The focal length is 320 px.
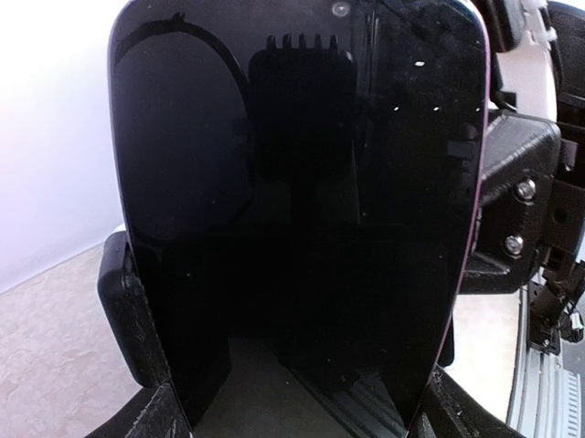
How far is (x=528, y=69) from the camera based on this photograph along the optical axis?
0.318 ft

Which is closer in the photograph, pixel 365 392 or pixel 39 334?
pixel 365 392

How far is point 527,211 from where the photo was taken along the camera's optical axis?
9.3 centimetres

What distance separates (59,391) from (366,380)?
0.396m

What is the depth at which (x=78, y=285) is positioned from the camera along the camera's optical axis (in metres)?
0.435

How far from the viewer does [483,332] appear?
431 millimetres

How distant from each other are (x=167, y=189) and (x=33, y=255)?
1.935ft

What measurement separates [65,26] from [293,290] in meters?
0.560

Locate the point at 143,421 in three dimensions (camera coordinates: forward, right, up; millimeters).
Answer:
(63, -37, -50)

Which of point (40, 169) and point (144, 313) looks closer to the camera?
point (144, 313)

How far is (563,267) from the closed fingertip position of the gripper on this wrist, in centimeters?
11.2

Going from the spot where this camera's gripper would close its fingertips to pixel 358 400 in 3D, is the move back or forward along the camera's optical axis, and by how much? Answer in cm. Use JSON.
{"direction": "back", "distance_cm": 2.0}

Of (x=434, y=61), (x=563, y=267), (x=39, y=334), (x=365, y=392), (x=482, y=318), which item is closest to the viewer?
(x=434, y=61)

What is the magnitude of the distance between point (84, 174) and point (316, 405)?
579 millimetres

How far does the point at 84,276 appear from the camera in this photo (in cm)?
45.6

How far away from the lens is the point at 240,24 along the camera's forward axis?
0.160ft

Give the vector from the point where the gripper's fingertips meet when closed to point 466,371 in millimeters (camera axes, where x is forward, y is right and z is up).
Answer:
(273, 237, -159)

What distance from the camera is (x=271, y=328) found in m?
0.068

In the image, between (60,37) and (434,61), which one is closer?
(434,61)

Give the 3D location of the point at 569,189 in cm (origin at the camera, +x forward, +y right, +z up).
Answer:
(8.8, 10.1, 1.1)

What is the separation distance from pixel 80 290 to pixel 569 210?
564mm

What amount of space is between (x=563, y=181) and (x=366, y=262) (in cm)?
9.5

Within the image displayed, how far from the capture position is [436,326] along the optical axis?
66 millimetres

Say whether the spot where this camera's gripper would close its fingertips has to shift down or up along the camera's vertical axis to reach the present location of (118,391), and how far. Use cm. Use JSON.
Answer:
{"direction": "down", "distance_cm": 14.9}

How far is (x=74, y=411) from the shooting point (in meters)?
0.260

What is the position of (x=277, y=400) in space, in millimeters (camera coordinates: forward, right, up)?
(76, -4, -47)

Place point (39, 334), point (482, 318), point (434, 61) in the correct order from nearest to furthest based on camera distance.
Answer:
point (434, 61)
point (39, 334)
point (482, 318)
